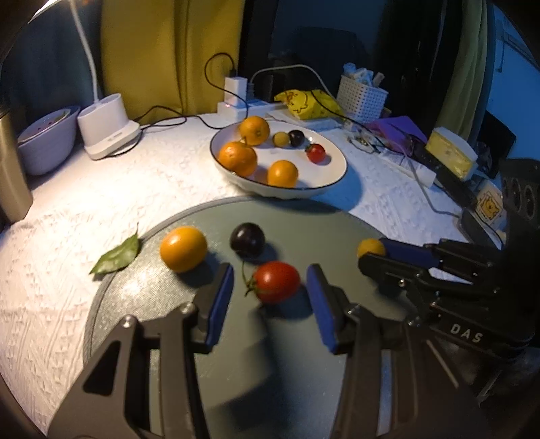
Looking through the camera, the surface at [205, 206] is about 0.201 meters away.
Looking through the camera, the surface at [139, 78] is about 0.253 meters away.
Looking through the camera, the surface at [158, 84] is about 0.284 meters away.
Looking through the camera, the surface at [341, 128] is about 0.415 meters away.
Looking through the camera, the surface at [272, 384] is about 0.101 meters away.
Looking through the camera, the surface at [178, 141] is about 0.289 meters away.
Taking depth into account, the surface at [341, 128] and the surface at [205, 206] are 0.367 meters apart.
